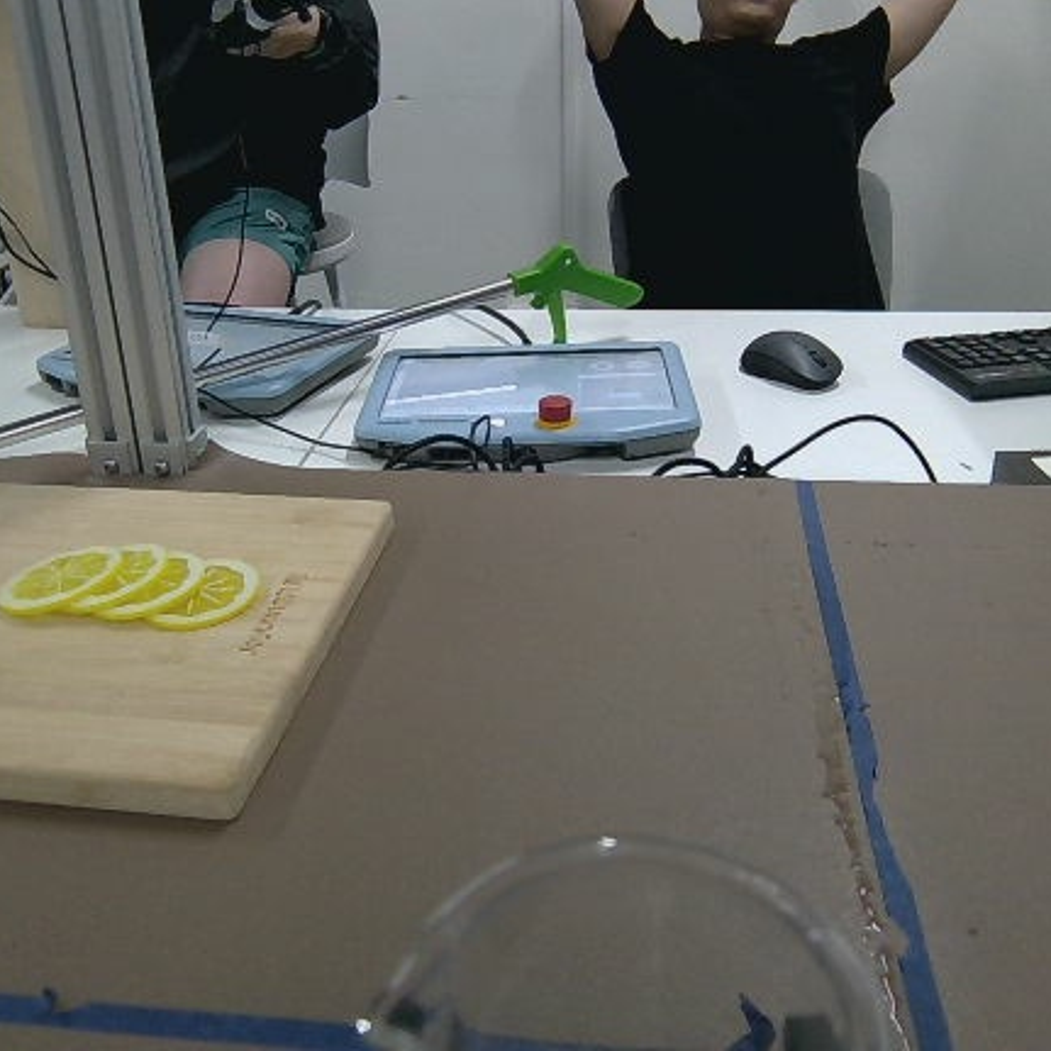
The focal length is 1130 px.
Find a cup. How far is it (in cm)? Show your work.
Position in the image: (635, 942)
Opposite edges: (415, 943), (852, 943)
Size in pixels = 852 − 415 = 437 px
Real size ≈ 14.2 cm
Distance = focal length × real size ÷ size in pixels = 1130 × 14.2 ÷ 437 = 36.7 cm
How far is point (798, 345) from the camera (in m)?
1.130
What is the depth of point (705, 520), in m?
0.634
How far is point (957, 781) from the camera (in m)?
0.434
